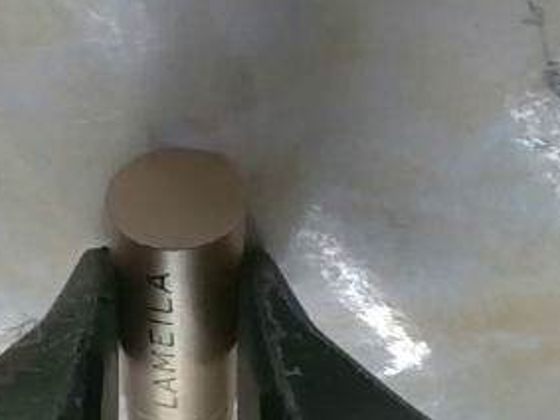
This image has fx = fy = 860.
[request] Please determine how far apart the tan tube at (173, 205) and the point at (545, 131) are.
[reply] About 5.4 cm
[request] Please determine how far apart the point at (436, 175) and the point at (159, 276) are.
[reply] About 4.4 cm
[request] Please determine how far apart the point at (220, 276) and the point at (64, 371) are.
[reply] About 4.3 cm
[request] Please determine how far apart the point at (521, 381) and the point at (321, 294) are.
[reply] About 4.3 cm
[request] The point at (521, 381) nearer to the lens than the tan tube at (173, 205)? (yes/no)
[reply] No
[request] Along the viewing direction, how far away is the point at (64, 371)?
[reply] About 9.0 cm
